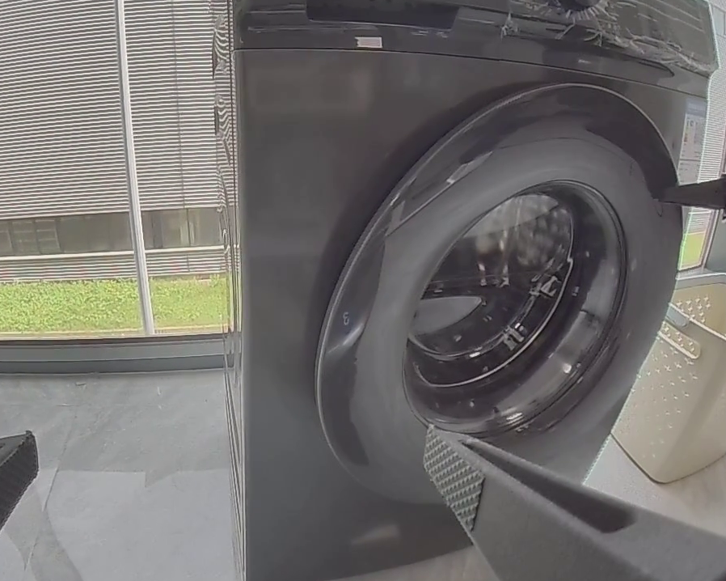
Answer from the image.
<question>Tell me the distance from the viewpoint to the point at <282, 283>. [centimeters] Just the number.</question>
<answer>34.7</answer>
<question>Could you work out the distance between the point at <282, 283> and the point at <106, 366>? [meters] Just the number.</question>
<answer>0.855</answer>
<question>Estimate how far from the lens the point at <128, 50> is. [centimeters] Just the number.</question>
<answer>71.3</answer>
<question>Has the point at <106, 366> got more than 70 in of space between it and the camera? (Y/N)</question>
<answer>N.</answer>
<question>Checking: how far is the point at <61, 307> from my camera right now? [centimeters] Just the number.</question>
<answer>90.7</answer>
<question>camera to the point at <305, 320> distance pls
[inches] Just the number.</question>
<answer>14.6</answer>
